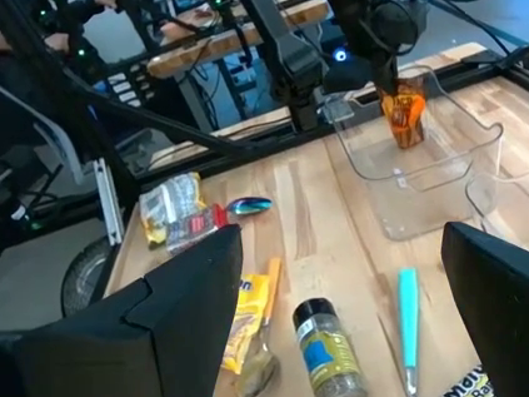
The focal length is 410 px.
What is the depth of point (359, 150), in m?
0.69
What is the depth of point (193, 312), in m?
0.08
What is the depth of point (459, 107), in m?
0.69
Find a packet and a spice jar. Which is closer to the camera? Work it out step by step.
Packet: pixel (255, 291), depth ≈ 46.6 cm
Spice jar: pixel (335, 378), depth ≈ 33.9 cm
Compare the depths: 33.9 < 46.6
Closer: spice jar
